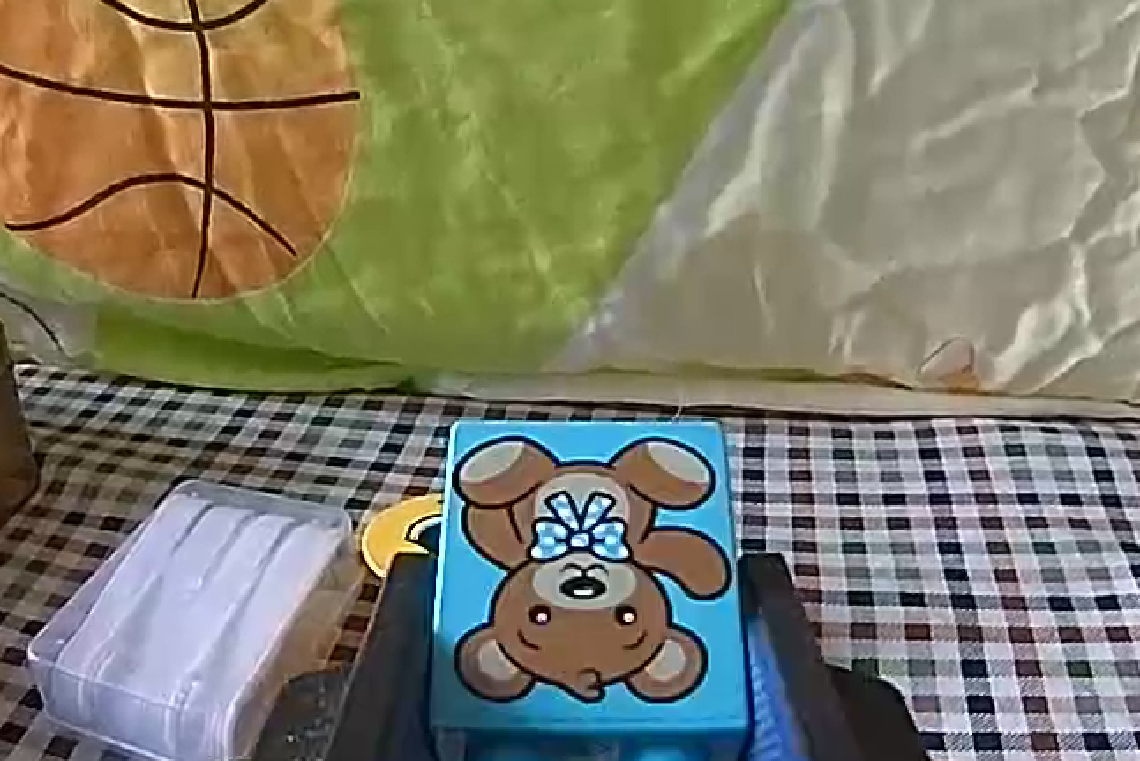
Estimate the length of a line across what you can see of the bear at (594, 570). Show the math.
Real size ≈ 2.3 cm
Opposite edges: (500, 570), (727, 570)
Apparent size = 727 - 500 = 227 px
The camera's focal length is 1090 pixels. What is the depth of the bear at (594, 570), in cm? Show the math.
Distance = focal length · real size / apparent size = 1090 · 2.3 / 227 = 11.0 cm
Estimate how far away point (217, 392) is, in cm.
36.4
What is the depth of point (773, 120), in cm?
29.4
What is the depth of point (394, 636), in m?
0.101
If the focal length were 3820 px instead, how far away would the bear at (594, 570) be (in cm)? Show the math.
Distance = focal length · real size / apparent size = 3820 · 2.3 / 227 = 38.7 cm
